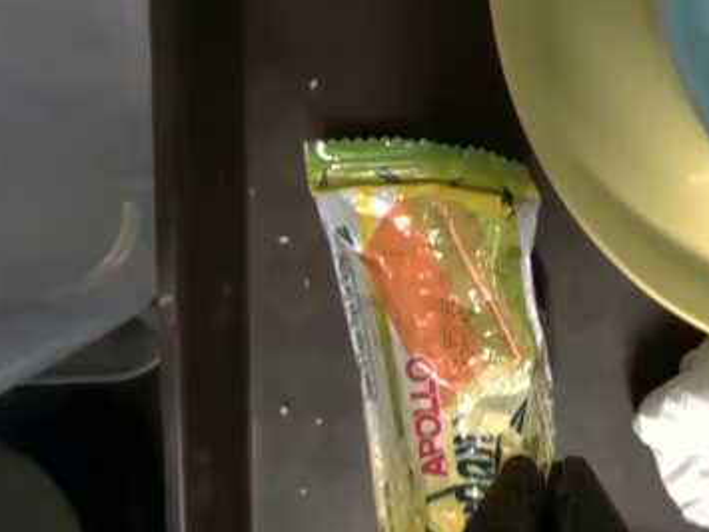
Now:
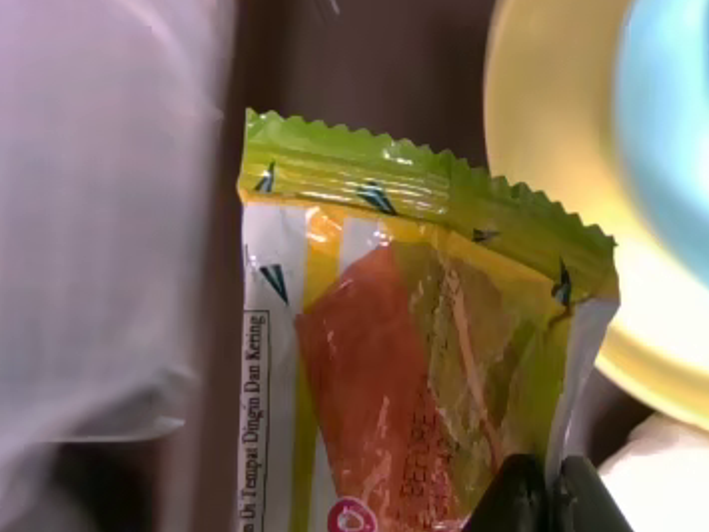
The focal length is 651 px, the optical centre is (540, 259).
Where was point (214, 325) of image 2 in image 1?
[199, 247]
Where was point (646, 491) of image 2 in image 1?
[693, 427]
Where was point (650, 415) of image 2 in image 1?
[701, 340]
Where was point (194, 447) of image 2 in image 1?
[192, 379]
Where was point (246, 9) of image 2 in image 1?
out of view
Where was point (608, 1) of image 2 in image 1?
out of view
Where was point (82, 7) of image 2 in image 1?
out of view
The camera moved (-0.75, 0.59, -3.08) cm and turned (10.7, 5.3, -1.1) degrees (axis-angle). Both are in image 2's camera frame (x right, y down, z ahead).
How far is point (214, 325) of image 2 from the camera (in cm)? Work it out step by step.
Same point in image 1: (199, 247)
Lens distortion: small
With the camera's turn undone = (199, 247) rotated by (-10.7, -5.3, 1.1) degrees = (112, 365)
Parallax in x = 112 - 214 = -102 px
Pixels from centre = 112 - 540 = -428 px
Depth = (focal length * move right - pixels from centre * move ahead) / parallax = (651 * (-0.75) - (-428) * (-3.08)) / (-102) = (-488.25 - 1318.24) / (-102) = -1806.49 / (-102) = 17.7 cm
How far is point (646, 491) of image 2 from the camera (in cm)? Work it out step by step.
Same point in image 1: (693, 427)
Lens distortion: small
With the camera's turn undone = (693, 427) rotated by (-10.7, -5.3, 1.1) degrees = (634, 563)
Parallax in y = 563 - 491 = 72 px
Pixels from centre = 563 - 259 = 304 px
Depth = (focal length * move down - pixels from centre * move ahead) / parallax = (651 * 0.59 - 304 * (-3.08)) / 72 = (384.09 - (-936.32)) / 72 = 1320.41 / 72 = 18.3 cm
